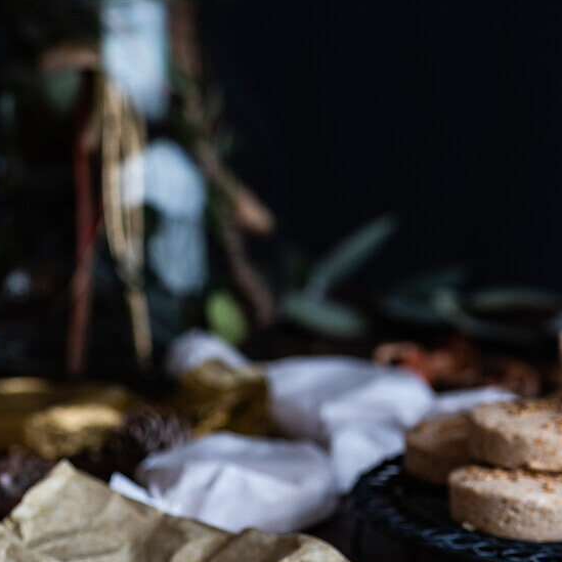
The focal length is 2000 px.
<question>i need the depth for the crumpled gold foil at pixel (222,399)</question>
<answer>It's about 938 mm away.</answer>
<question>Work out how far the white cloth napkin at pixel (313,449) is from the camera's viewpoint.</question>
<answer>Roughly 872 mm.</answer>
